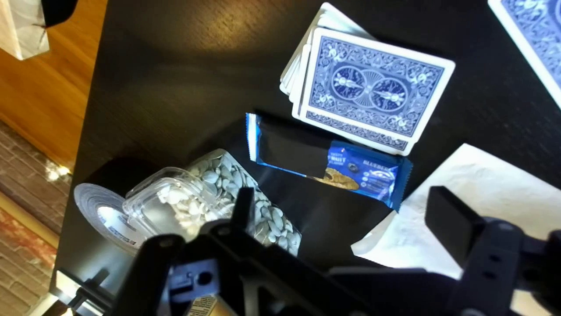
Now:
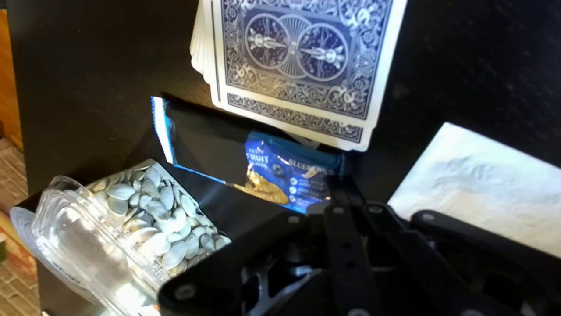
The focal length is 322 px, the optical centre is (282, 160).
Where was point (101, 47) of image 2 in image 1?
[197, 65]
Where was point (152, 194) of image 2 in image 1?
[228, 177]
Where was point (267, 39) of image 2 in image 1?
[349, 81]
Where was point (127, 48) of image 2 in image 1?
[222, 69]
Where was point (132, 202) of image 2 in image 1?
[218, 184]
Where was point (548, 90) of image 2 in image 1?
[527, 129]
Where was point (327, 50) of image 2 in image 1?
[392, 94]
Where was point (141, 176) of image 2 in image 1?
[219, 164]
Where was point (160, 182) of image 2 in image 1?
[231, 168]
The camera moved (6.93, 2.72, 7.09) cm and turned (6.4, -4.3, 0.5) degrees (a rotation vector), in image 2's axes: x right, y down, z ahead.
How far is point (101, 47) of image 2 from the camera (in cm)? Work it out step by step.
In image 1: (197, 65)
Lens distortion: small
With the camera's turn undone = (197, 65) rotated by (-6.4, 4.3, -0.5) degrees = (224, 105)
Shift in x = 224 - 101 = 123 px
Pixels from centre = 224 - 282 = -58 px
Depth = (focal length * move right - pixels from centre * move ahead) / shift = (322 * 6.93 - (-58) * 7.09) / 123 = (2231.46 - (-411.22)) / 123 = 2642.68 / 123 = 21.5 cm
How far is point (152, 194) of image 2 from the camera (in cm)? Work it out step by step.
In image 1: (228, 177)
Lens distortion: small
With the camera's turn undone = (228, 177) rotated by (-6.4, 4.3, -0.5) degrees = (252, 213)
Shift in x = 252 - 152 = 100 px
Pixels from centre = 252 - 282 = -30 px
Depth = (focal length * move right - pixels from centre * move ahead) / shift = (322 * 6.93 - (-30) * 7.09) / 100 = (2231.46 - (-212.7)) / 100 = 2444.16 / 100 = 24.4 cm
